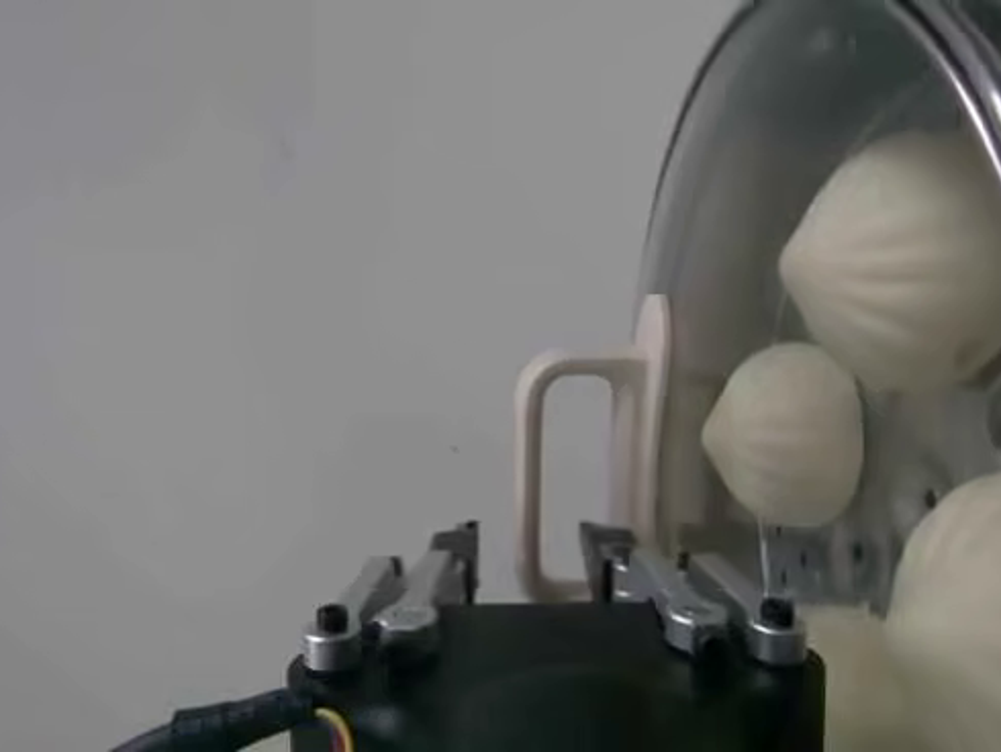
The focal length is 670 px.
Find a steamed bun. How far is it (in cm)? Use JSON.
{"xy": [785, 432], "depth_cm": 26.1}
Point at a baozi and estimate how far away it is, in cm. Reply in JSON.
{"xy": [979, 614], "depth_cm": 13.7}
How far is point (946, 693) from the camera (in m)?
0.144
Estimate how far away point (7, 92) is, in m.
0.510
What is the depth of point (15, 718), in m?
0.598
